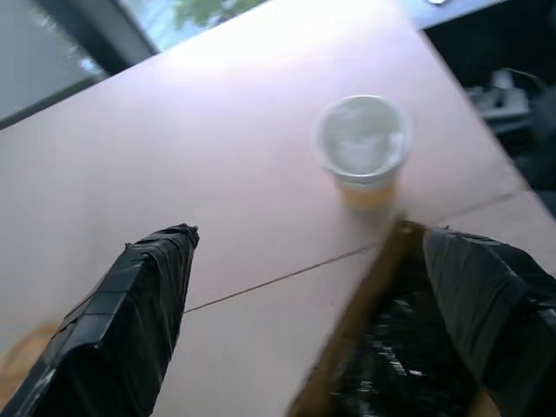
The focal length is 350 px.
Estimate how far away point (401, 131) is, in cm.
28.0
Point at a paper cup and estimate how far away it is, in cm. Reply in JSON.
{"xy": [363, 130], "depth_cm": 29.6}
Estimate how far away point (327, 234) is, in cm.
36.2
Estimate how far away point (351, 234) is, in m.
0.35
